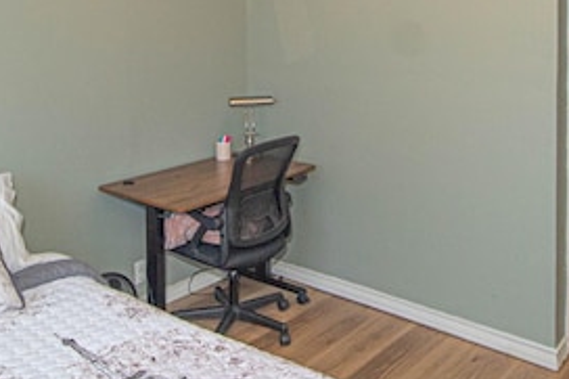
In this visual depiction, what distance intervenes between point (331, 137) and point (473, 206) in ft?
2.92

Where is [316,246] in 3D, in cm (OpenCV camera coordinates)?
(19, 31, 388)

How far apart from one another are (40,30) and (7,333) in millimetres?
1426

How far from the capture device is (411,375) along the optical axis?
3009mm

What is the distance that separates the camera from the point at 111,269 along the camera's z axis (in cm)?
338

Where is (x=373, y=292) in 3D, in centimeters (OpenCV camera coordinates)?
(47, 53, 365)

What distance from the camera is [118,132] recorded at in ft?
10.9

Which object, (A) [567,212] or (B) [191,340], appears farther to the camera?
(A) [567,212]

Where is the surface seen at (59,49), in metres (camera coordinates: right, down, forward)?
(-1.02, -0.64, 2.99)

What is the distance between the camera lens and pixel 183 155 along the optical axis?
366 cm

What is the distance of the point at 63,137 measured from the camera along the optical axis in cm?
307

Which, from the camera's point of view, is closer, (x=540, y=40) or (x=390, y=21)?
(x=540, y=40)

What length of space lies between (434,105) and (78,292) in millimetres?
1831

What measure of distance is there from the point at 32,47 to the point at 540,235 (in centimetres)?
238

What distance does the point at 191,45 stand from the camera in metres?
3.59

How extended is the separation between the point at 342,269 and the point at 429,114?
41.2 inches

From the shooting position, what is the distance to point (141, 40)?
10.9 feet

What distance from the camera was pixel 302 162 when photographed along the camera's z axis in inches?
151

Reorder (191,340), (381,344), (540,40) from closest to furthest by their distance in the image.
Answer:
(191,340) → (540,40) → (381,344)

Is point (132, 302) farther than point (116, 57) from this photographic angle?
No

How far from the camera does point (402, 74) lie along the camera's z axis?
3.30 meters

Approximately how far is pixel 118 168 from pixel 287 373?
5.95 feet

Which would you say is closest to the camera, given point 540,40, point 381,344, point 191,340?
point 191,340
